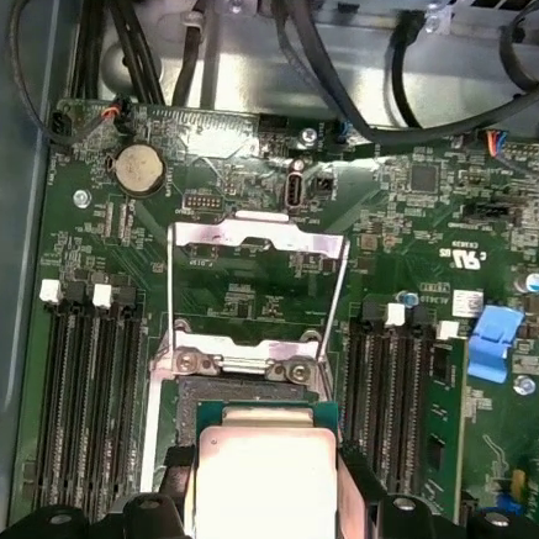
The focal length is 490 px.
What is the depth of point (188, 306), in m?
0.206
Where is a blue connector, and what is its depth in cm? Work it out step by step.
Pixel: (492, 337)
Edges: (482, 377), (503, 308)
Span in pixels = sqrt((503 - 482)**2 + (377 - 308)**2) = 72 px
True span ~ 3.0 cm
Depth = focal length * true span / span in pixels = 490 * 3.0 / 72 = 20.4 cm
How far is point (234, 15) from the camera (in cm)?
22.9
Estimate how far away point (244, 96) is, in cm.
22.7
